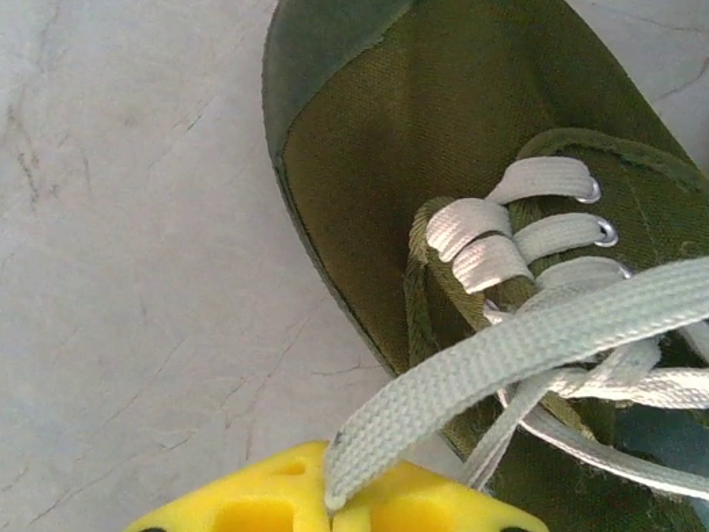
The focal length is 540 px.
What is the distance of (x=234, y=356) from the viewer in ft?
0.60

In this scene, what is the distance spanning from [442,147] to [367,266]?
0.04 m

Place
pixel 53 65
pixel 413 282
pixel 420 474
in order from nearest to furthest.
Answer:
pixel 420 474
pixel 413 282
pixel 53 65

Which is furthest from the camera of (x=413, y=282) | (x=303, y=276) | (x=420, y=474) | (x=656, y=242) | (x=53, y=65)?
(x=53, y=65)

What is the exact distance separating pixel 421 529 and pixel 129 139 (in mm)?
179

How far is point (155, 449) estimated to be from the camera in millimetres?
182

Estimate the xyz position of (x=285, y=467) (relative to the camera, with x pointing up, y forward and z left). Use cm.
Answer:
(-3.1, 8.0, 1.0)

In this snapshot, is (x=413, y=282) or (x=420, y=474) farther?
(x=413, y=282)

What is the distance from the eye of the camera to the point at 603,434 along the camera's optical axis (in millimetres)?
103

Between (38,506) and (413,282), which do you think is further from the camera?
(38,506)

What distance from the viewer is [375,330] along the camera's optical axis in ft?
0.47

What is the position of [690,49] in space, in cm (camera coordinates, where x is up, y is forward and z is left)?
(7.1, 17.8, -10.9)

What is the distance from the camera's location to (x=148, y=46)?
0.20 metres

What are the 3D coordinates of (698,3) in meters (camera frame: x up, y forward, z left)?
(0.086, 0.180, -0.113)

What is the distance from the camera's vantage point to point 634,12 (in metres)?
0.18

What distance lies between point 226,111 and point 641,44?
144 mm

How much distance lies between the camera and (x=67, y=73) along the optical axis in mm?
207

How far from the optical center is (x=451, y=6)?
14.6 cm

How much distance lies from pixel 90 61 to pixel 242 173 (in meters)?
0.08

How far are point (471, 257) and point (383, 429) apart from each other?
0.06 meters

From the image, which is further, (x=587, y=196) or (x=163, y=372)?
(x=163, y=372)

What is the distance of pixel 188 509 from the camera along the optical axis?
67 millimetres

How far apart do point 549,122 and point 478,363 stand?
3.13 inches
